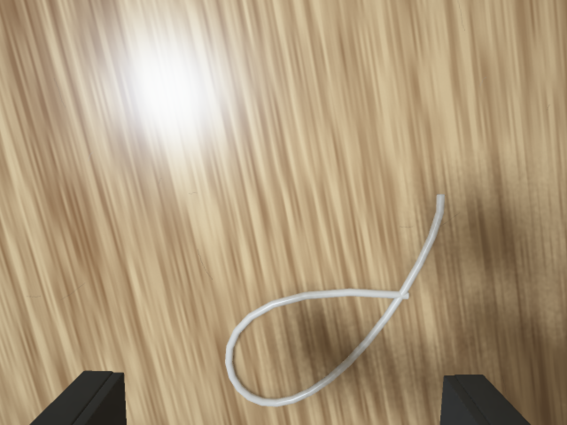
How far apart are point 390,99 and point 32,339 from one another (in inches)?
9.39

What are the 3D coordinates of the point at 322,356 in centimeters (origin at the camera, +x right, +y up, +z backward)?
(2.2, -8.3, -24.2)

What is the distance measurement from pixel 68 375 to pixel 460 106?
0.264 metres

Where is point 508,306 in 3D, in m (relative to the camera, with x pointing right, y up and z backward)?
(0.128, -0.054, -0.237)

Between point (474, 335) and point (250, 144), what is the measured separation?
6.57 inches

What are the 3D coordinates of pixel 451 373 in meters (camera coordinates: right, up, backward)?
(0.098, -0.094, -0.243)

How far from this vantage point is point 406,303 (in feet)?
0.776

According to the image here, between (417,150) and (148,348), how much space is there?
7.34 inches

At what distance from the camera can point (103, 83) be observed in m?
0.219

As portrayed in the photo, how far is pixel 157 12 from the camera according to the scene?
0.701ft

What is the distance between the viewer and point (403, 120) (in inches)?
8.70

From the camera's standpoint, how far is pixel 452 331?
239 mm

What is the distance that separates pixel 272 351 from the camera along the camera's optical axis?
0.792ft

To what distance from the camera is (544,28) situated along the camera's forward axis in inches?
8.41

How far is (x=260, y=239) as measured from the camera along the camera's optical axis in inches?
9.10

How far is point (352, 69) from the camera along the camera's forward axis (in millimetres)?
217

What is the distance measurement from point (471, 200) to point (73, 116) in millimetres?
217
